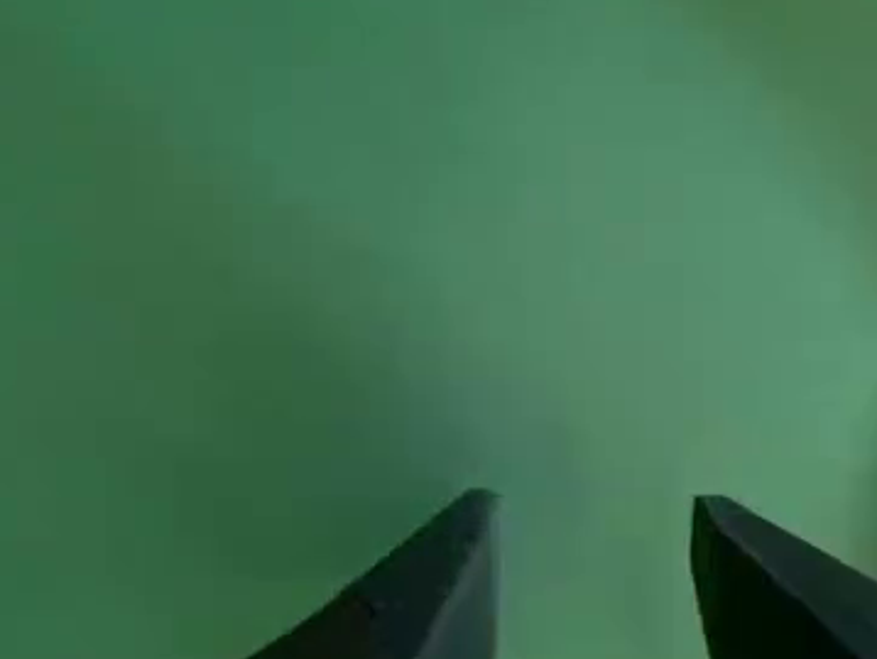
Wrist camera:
the green sheet located at 263,243 separation from fingertips = 6.1 centimetres.
